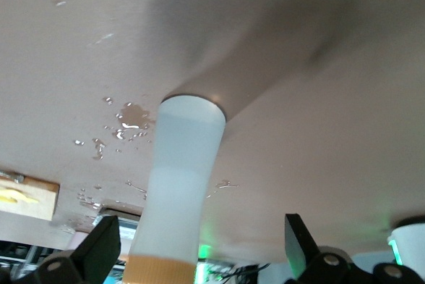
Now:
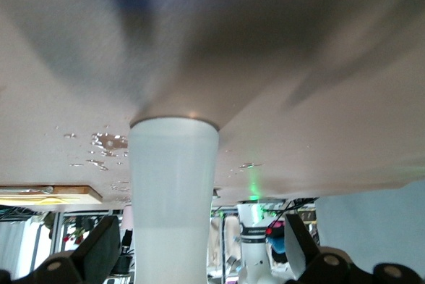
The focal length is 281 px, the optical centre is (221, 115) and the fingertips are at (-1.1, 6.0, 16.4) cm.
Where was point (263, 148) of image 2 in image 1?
[247, 159]
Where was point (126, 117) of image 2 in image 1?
[166, 88]
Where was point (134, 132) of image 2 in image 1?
[166, 103]
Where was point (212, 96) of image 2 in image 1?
[238, 82]
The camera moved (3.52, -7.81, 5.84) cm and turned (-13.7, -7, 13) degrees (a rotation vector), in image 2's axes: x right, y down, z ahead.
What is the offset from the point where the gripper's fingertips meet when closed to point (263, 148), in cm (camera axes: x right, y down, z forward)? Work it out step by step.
Same point in image 1: (247, 159)
Lens distortion: small
With the camera's turn undone = (247, 159) rotated by (13.7, 7, -13) degrees = (284, 81)
Parallax in y = 81 − 148 = -67 px
Pixels from centre = 81 − 115 = -34 px
Depth = (focal length × move down − pixels from centre × move ahead) / parallax = (281 × (-7.81) − (-34) × 5.84) / (-67) = (-2194.61 − (-198.56)) / (-67) = -1996.05 / (-67) = 29.8 cm
Right of the camera = (x − centre x) × depth / focal length = (263 − 221) × 29.8 / 281 = 4.5 cm
Down from the camera = (y − centre y) × depth / focal length = (148 − 115) × 29.8 / 281 = 3.5 cm
Offset = (right, down, depth) − fingertips = (4.5, 3.5, 29.8) − (-1.1, 6.0, 16.4) = (5.6, -2.5, 13.4) cm
Between the fingers? no
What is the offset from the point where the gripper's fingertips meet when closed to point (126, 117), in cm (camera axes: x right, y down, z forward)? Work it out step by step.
Same point in image 1: (166, 88)
Lens distortion: small
With the camera's turn undone = (166, 88) rotated by (13.7, 7, -13) degrees = (187, 29)
Parallax in y = 29 − 117 = -88 px
Pixels from centre = 29 − 115 = -86 px
Depth = (focal length × move down − pixels from centre × move ahead) / parallax = (281 × (-7.81) − (-86) × 5.84) / (-88) = (-2194.61 − (-502.24)) / (-88) = -1692.37 / (-88) = 19.2 cm
Right of the camera = (x − centre x) × depth / focal length = (126 − 221) × 19.2 / 281 = -6.5 cm
Down from the camera = (y − centre y) × depth / focal length = (117 − 115) × 19.2 / 281 = 0.1 cm
Offset = (right, down, depth) − fingertips = (-6.5, 0.1, 19.2) − (-1.1, 6.0, 16.4) = (-5.4, -5.9, 2.8) cm
Between the fingers? no
